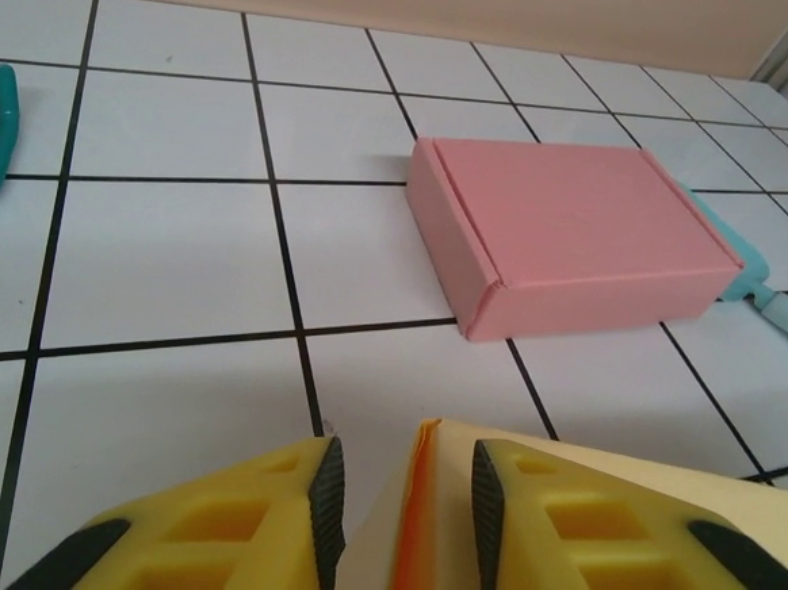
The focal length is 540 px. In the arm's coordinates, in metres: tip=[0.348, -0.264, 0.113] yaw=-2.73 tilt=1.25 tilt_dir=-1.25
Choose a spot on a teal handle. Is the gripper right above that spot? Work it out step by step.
Teal handle: at (780, 309)
Where the gripper would land: (387, 496)
Offset right in the image ~ 0.257 m
Offset up in the image ~ 0.164 m
Image right, in the arm's axes = (cos(yaw), sin(yaw)) = (cos(-2.73), sin(-2.73)) = (-0.916, -0.400)
Image up, in the arm's axes = (-sin(yaw), cos(yaw)) = (0.400, -0.916)
Move = offset right * image right + offset up * image up = 0.257 * (-0.916, -0.400) + 0.164 * (0.400, -0.916) = (-0.170, -0.253) m
Goal = tip + move = (0.348, -0.264) + (-0.170, -0.253) = (0.178, -0.517) m
Length of the move = sqrt((-0.170)**2 + (-0.253)**2) = 0.305 m
Lined up (within 0.02 m)? 0.305 >= 0.02, so no
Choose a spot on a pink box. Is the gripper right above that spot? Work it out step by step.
Pink box: at (553, 238)
Where the gripper would land: (387, 496)
Offset right in the image ~ 0.089 m
Offset up in the image ~ 0.147 m
Image right, in the arm's axes = (cos(yaw), sin(yaw)) = (cos(-2.73), sin(-2.73)) = (-0.916, -0.400)
Image up, in the arm's axes = (-sin(yaw), cos(yaw)) = (0.400, -0.916)
Move = offset right * image right + offset up * image up = 0.089 * (-0.916, -0.400) + 0.147 * (0.400, -0.916) = (-0.023, -0.170) m
Goal = tip + move = (0.348, -0.264) + (-0.023, -0.170) = (0.325, -0.434) m
Length of the move = sqrt((-0.023)**2 + (-0.170)**2) = 0.172 m
Lined up (within 0.02 m)? 0.172 >= 0.02, so no
